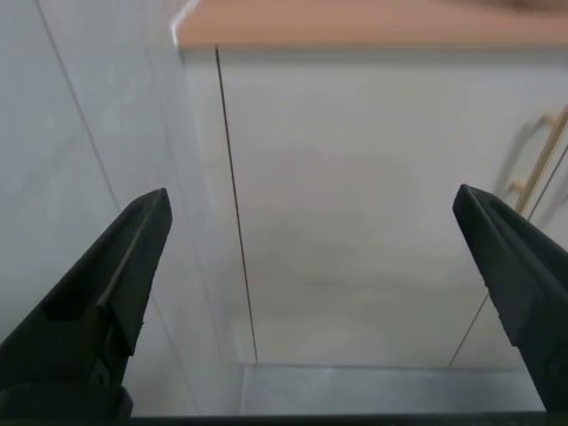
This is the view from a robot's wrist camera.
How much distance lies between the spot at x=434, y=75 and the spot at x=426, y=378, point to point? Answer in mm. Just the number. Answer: 688
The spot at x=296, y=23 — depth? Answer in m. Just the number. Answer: 0.326
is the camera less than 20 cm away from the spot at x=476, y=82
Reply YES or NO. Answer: NO
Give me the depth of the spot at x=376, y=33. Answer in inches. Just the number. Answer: 12.6
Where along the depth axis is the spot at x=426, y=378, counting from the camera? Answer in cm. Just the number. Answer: 81.1
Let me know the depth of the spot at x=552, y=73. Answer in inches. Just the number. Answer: 13.6
